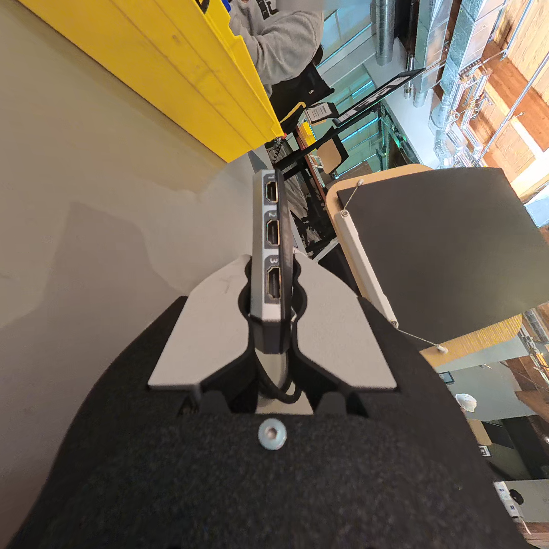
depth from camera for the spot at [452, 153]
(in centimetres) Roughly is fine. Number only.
426
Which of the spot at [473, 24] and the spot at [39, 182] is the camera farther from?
spot at [473, 24]
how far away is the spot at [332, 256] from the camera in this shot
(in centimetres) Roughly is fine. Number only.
183
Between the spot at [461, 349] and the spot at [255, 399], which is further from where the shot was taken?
spot at [461, 349]
